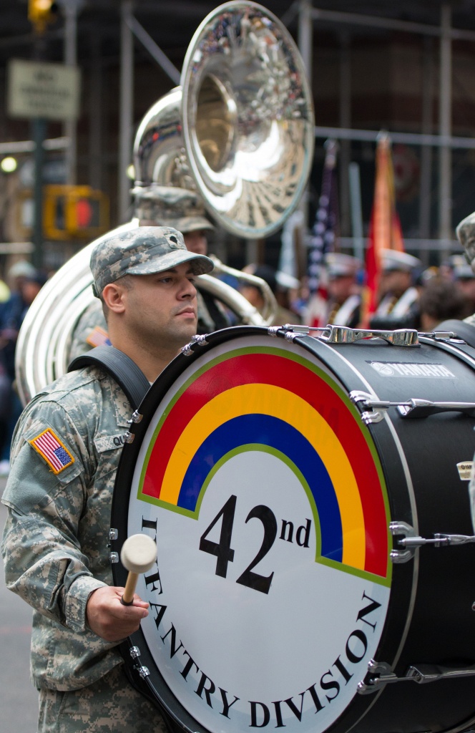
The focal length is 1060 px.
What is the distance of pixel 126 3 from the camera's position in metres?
16.0

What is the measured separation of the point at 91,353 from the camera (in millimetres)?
2531

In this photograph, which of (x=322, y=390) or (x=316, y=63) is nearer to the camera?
(x=322, y=390)

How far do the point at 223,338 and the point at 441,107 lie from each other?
1486cm

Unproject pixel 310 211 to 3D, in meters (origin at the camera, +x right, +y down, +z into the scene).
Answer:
(1.18, -2.49, 17.12)

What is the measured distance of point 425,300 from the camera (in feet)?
17.4

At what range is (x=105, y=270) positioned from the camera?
256 cm

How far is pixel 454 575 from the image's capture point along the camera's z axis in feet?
6.24

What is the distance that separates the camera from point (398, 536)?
182cm

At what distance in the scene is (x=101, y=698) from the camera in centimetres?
234

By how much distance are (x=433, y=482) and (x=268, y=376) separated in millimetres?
406

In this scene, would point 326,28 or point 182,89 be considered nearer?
point 182,89

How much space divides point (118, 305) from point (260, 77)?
7.67 ft

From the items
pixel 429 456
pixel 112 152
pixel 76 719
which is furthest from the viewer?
pixel 112 152

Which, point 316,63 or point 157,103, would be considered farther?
point 316,63

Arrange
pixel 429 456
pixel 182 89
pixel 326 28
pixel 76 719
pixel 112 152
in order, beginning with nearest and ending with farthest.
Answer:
pixel 429 456, pixel 76 719, pixel 182 89, pixel 326 28, pixel 112 152

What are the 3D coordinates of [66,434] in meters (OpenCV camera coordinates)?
(-0.38, 0.15, 2.37)

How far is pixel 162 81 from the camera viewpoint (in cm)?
1864

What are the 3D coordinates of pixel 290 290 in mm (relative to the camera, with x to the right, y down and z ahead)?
(561, -812, 11352)

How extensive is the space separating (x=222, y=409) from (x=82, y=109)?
1856 cm

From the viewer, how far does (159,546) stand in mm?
2318

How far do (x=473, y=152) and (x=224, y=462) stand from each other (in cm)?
1572

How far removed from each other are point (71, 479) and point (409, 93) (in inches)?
616
